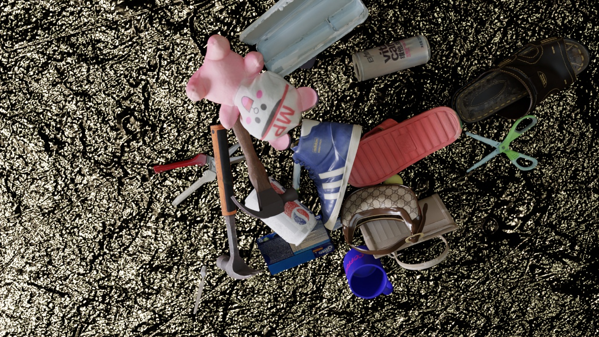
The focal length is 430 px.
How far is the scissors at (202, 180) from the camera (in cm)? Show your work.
Opposite edges: (177, 196), (243, 160)
True size across the line of sight ≈ 15.4 cm
Size in pixels = √((243 - 177)² + (196 - 160)²) = 75 px
Depth = focal length × true size / size in pixels = 430 × 15.4 / 75 = 88.3 cm
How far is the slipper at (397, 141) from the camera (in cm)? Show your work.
Opposite edges: (347, 182), (459, 119)
True size across the line of sight ≈ 25.2 cm
Size in pixels = √((459 - 347)² + (182 - 119)²) = 129 px
Depth = focal length × true size / size in pixels = 430 × 25.2 / 129 = 84.0 cm
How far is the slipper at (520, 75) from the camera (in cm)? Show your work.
Opposite edges: (463, 121), (580, 43)
True size across the line of sight ≈ 26.6 cm
Size in pixels = √((580 - 463)² + (121 - 43)²) = 141 px
Depth = focal length × true size / size in pixels = 430 × 26.6 / 141 = 81.1 cm
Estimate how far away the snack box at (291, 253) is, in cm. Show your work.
Opposite edges: (262, 255), (328, 230)
True size across the line of sight ≈ 15.1 cm
Size in pixels = √((328 - 262)² + (255 - 230)²) = 71 px
Depth = focal length × true size / size in pixels = 430 × 15.1 / 71 = 91.5 cm
